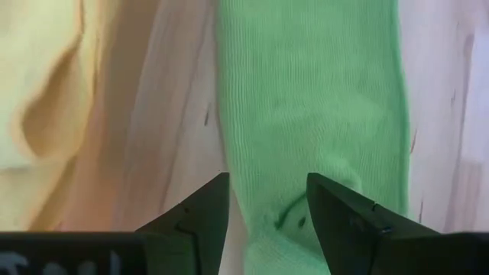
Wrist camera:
Prompt: Could you tell me how far to the left or right the green towel near (x=313, y=108) is from the fingers? In millimeters, please. Tell me briefly.
Response: 42 millimetres to the right or so.

Prompt: Figure out if the end effector must move up or down in its own image frame to point at the green towel near (x=313, y=108). Tell me briefly.
Response: Up in the wrist-cam view.

Prompt: Is the yellow towel near (x=53, y=30) less than 60 millimetres away from the gripper tips or not? Write 1 for yes and 0 for no.
Response: 0

Prompt: How far forward, along the gripper's axis, is the green towel near (x=313, y=108) from the tips of the jaws? In millimeters, please. Tell me briefly.
Response: About 92 millimetres, forward only.

